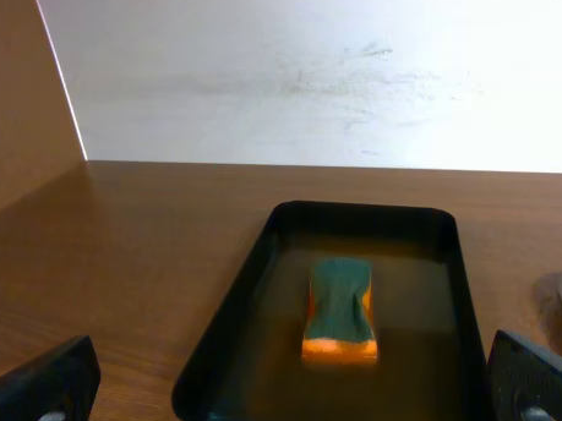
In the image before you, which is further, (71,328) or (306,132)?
(306,132)

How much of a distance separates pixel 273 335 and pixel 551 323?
22.9 cm

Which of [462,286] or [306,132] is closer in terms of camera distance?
[462,286]

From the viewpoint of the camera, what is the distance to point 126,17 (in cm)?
60.2

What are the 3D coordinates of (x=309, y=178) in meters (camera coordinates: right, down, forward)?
(0.043, -0.049, 0.603)

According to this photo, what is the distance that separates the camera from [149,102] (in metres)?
0.660

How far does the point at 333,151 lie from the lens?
62.1 cm

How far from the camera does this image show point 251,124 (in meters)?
0.634

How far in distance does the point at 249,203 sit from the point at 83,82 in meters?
0.373

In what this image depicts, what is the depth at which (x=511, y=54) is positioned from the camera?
0.497 meters

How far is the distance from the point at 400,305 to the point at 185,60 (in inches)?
18.92

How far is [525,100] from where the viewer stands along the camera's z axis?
51.9 cm

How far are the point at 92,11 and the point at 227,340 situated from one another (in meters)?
0.557

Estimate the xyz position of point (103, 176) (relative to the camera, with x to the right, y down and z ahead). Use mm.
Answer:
(-296, -56, 673)

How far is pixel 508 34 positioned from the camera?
1.601 ft

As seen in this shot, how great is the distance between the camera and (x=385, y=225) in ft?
1.401

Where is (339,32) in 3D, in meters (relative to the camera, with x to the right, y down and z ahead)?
(0.080, -0.242, 0.537)

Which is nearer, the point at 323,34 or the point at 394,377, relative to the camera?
the point at 394,377

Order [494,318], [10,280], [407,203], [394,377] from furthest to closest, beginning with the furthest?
[407,203], [10,280], [494,318], [394,377]

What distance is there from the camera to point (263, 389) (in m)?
0.284

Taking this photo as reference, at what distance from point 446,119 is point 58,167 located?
2.076 ft

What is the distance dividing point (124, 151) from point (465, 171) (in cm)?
57.3

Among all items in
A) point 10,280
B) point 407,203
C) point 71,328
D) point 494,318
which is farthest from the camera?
point 407,203
